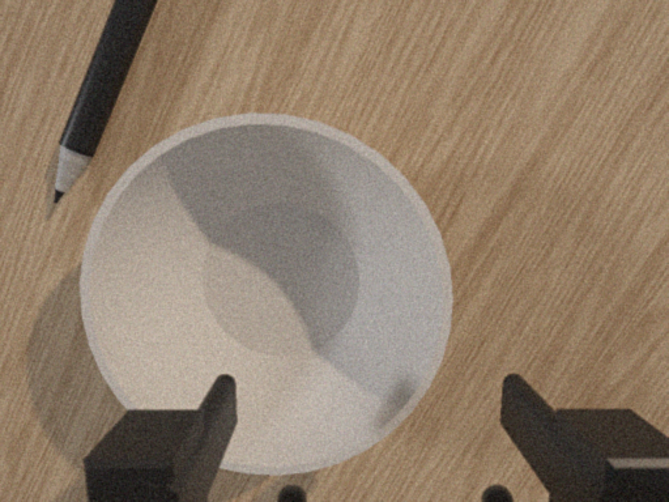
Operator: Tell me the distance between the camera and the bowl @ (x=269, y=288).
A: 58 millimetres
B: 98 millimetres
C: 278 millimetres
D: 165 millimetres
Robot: D: 165 millimetres
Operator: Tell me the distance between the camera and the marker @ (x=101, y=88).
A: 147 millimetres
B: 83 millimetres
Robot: A: 147 millimetres
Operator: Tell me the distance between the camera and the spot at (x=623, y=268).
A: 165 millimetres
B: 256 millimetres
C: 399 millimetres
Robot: A: 165 millimetres
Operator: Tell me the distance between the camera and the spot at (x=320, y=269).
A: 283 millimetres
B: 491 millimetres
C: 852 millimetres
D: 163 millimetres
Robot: D: 163 millimetres
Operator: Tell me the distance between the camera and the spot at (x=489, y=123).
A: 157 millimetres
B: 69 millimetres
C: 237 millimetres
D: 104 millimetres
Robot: A: 157 millimetres
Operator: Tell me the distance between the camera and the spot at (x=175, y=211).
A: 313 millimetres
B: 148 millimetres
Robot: B: 148 millimetres
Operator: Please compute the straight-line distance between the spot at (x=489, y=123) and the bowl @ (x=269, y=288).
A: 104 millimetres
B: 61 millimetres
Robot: A: 104 millimetres
